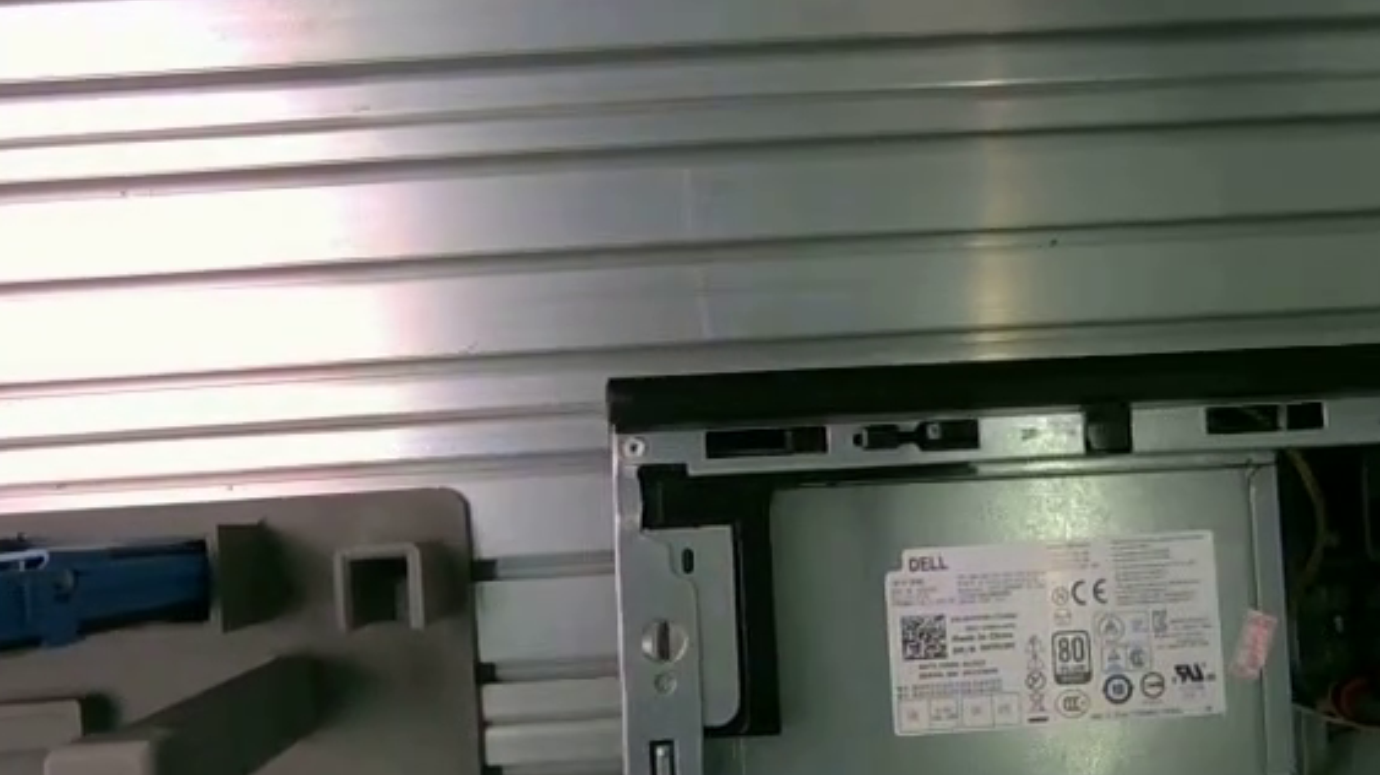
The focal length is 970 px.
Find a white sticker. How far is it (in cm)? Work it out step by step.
Position in the image: (1052, 633)
Edge pixels: (891, 643), (1219, 621)
Apparent size = √((1219 - 891)² + (643 - 621)²) = 329 px
Actual size ≈ 7.6 cm
Distance from the camera = focal length · actual size / apparent size = 970 · 7.6 / 329 = 22.4 cm
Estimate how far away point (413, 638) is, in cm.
37.0
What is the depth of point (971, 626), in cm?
22.1
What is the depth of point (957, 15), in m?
0.383
